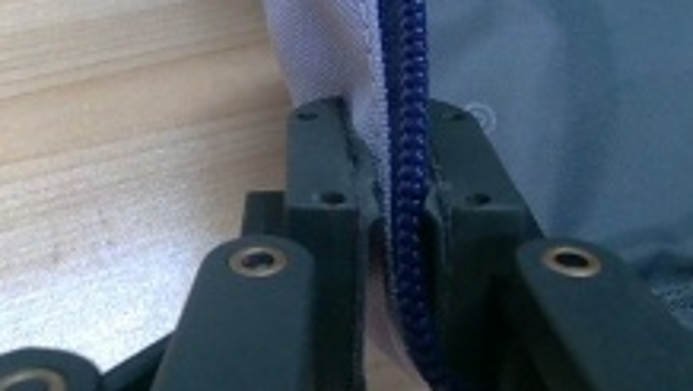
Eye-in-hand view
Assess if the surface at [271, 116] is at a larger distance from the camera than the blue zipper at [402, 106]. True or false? True.
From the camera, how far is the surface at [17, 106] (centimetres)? Around 15.3cm.
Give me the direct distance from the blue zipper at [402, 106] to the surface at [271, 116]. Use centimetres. Around 9.1cm.
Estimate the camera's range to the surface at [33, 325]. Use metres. Around 0.135m.
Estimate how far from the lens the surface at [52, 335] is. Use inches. Around 5.3in.
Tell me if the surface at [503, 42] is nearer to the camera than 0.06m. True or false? False.
